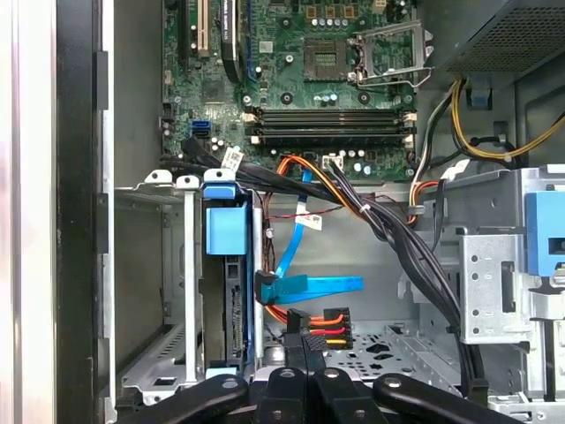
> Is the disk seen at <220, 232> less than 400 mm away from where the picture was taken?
Yes.
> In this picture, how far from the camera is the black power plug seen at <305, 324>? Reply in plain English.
175 mm from the camera.
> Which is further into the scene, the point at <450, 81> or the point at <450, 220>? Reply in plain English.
The point at <450, 81> is further.
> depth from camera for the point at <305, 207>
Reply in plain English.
Around 294 mm.
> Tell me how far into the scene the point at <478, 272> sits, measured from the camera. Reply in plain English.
That's 193 mm.
